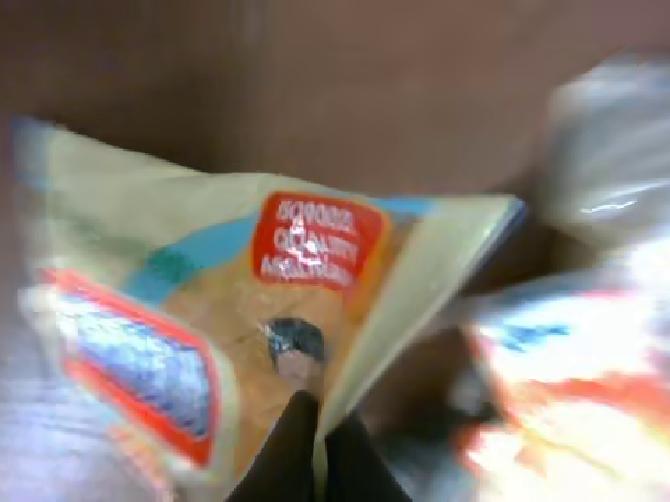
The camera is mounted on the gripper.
> Which is nearer in depth, the spot at (215,165) or the spot at (27,409)?
(A) the spot at (215,165) (B) the spot at (27,409)
(A) the spot at (215,165)
> What is the range offset of the spot at (17,293) behind the spot at (626,246)?
(A) 6.7 centimetres (B) 3.2 centimetres
(A) 6.7 centimetres
> Guess how far the spot at (472,409) is from the lens.
(A) 20.7 centimetres (B) 12.6 centimetres
(A) 20.7 centimetres
> how far is it the spot at (27,409) to the spot at (17,293)
(A) 4.3 centimetres (B) 7.0 centimetres (C) 2.6 centimetres
(B) 7.0 centimetres
> Depth estimate for the spot at (344,179), please.
(A) 19.6 centimetres (B) 12.1 centimetres (C) 4.6 centimetres (D) 7.5 centimetres
(A) 19.6 centimetres
